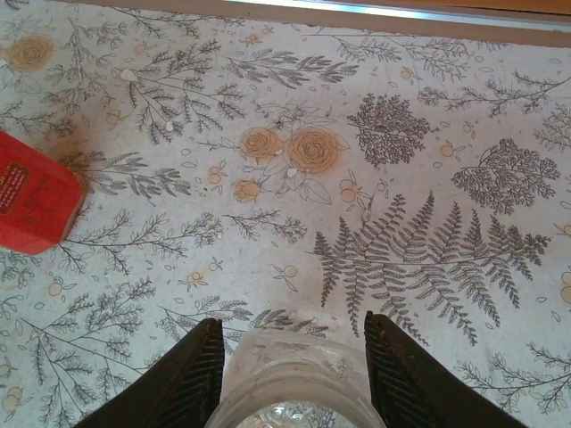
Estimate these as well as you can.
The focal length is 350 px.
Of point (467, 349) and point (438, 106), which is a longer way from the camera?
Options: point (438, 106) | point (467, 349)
point (438, 106)
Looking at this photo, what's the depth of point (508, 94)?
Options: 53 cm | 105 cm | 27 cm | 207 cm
27 cm
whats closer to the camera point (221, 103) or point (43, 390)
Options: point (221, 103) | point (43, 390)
point (43, 390)
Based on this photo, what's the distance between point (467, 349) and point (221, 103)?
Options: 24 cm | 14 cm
24 cm
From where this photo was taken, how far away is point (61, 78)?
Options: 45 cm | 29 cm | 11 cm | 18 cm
29 cm
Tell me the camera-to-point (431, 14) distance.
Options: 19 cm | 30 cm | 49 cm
30 cm
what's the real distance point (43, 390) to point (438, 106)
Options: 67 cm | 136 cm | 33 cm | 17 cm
33 cm
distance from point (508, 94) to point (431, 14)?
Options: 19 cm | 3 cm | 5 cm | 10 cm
10 cm
